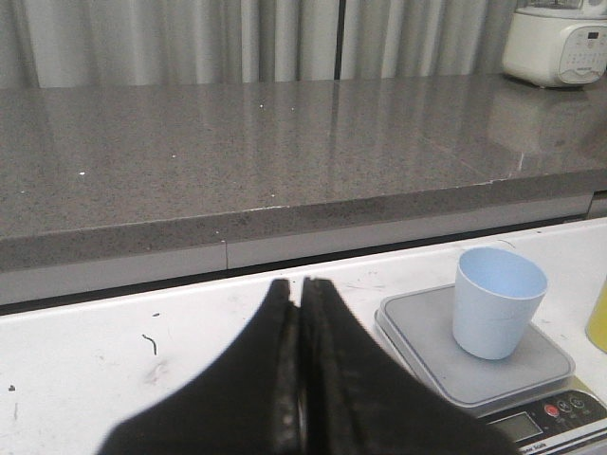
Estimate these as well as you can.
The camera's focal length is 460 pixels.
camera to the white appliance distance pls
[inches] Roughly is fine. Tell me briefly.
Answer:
Around 43 inches.
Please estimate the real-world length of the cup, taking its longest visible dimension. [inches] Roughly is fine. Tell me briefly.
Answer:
Somewhere around 4 inches.
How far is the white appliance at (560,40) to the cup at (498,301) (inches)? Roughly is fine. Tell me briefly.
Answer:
Close to 37 inches.
